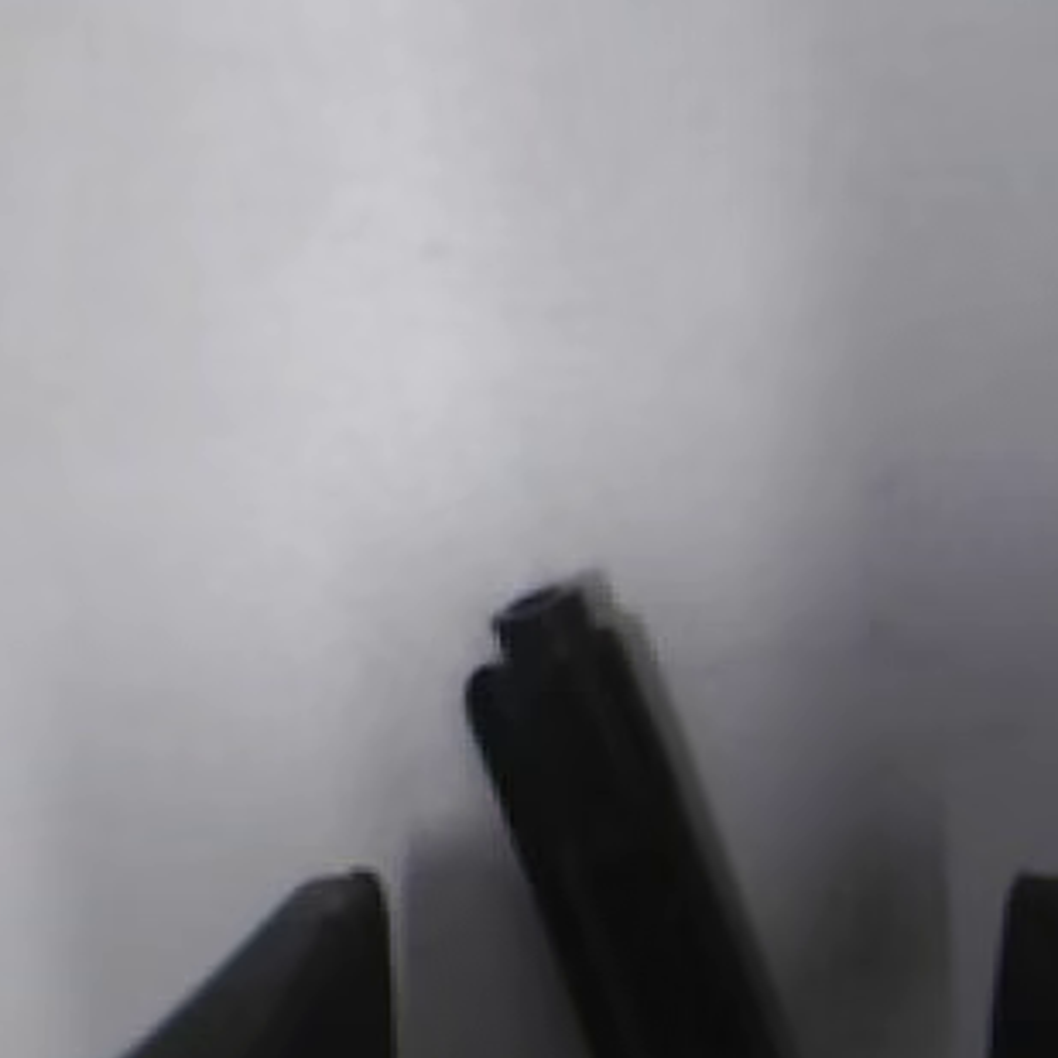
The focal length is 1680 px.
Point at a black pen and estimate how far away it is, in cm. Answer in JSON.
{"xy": [641, 953], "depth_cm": 12.8}
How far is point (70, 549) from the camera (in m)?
0.132
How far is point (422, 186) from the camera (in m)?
0.126
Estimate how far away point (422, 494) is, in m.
0.130
